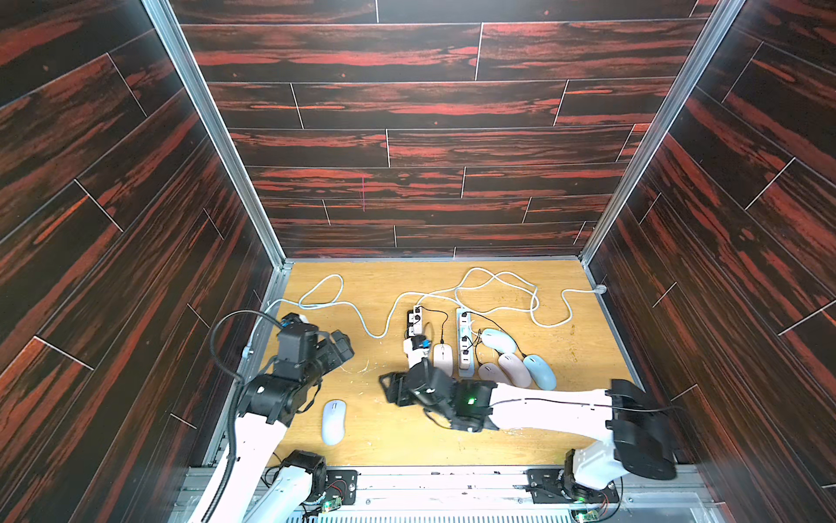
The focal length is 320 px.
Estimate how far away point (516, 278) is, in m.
1.148
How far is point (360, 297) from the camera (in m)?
1.122
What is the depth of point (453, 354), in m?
0.959
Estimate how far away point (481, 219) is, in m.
1.098
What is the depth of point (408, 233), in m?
1.163
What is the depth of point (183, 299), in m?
0.764
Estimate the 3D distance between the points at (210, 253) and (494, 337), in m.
0.838
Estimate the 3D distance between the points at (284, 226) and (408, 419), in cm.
78.4
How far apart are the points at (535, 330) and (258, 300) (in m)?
0.955
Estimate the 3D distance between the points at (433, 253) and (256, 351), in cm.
70.2
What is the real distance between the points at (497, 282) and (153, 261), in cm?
97.3
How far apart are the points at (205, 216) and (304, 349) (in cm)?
55.9
